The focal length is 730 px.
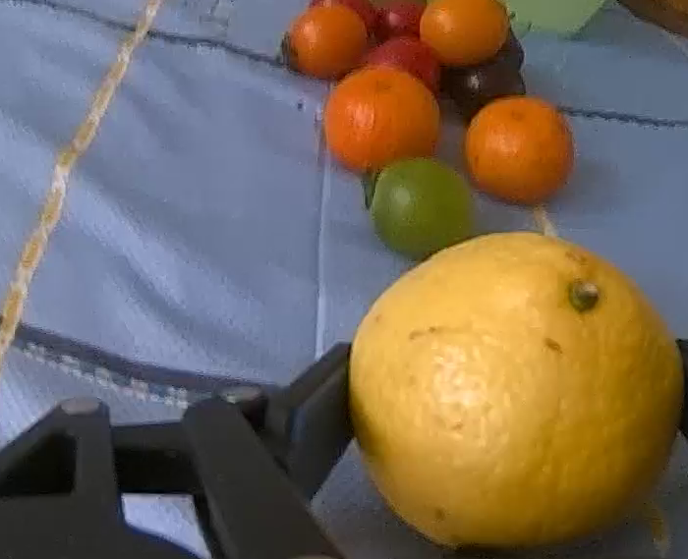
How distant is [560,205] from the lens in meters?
0.25

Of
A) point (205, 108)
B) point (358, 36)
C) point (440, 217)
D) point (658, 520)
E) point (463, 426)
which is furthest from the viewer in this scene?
point (358, 36)

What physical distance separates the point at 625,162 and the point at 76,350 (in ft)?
0.73

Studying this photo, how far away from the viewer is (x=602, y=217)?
251 mm

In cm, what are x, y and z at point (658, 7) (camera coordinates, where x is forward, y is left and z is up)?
(46.9, -22.2, 19.7)

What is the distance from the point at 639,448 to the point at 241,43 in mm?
241

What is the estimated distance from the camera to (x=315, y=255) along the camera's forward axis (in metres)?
0.21

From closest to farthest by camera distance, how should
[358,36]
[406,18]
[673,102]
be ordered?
1. [358,36]
2. [406,18]
3. [673,102]

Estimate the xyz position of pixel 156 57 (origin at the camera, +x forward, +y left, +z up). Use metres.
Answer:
(0.274, 0.077, 0.084)

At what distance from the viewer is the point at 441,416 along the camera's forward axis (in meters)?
0.11

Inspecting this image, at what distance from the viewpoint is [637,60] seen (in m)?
0.38

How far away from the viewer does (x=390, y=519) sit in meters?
0.16

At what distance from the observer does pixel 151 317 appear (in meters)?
0.18

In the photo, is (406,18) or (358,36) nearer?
(358,36)

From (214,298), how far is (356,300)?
3.9cm

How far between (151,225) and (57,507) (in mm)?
138

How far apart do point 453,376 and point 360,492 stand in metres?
0.06

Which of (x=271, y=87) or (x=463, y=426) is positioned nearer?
(x=463, y=426)

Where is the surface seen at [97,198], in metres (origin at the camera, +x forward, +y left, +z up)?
(0.211, 0.075, 0.022)

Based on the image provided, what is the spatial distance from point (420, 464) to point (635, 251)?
0.513ft

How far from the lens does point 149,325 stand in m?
0.18

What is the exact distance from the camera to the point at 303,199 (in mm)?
230

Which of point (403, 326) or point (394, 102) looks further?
point (394, 102)
